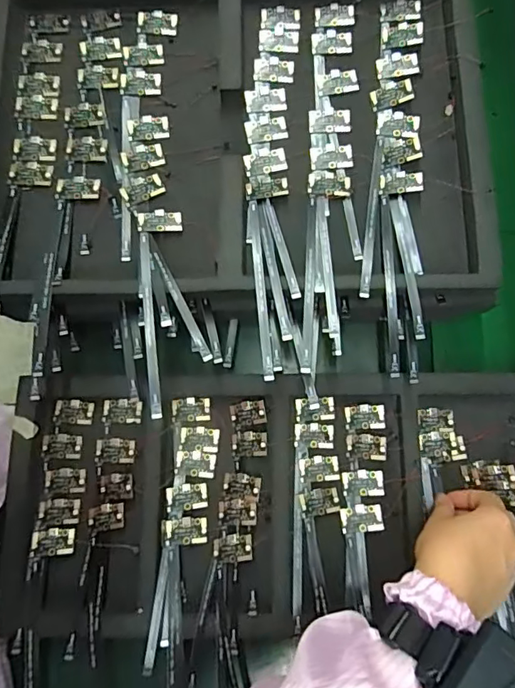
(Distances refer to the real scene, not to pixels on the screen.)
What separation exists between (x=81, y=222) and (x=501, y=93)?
15.87 inches

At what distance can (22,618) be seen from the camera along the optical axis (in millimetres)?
452

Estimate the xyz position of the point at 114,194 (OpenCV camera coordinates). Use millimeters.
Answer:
(-125, -132, 435)

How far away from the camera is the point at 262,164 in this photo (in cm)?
43.5

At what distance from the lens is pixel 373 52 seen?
0.44 metres

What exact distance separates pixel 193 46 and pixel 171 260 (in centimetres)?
21.5

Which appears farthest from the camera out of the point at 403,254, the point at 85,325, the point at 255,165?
the point at 85,325

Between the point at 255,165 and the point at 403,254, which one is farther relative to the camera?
the point at 255,165

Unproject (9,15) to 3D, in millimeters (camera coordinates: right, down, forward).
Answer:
(-233, -309, 457)

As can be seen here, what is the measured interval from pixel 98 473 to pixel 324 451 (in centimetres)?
21.3

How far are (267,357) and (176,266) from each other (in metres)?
0.11

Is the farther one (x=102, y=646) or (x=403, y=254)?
(x=102, y=646)

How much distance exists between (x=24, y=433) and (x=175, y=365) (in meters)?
0.15

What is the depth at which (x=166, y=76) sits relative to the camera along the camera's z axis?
1.486 ft

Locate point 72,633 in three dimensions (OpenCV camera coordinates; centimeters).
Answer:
(-15.7, 24.5, 44.7)

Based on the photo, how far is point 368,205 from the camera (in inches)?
16.19

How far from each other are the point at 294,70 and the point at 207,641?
51.3 cm

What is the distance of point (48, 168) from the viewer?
44.1 centimetres

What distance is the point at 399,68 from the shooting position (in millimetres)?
435

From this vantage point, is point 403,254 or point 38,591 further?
point 38,591

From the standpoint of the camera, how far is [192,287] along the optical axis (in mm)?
396

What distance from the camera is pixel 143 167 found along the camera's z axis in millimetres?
439

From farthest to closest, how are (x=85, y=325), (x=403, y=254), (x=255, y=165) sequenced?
(x=85, y=325)
(x=255, y=165)
(x=403, y=254)
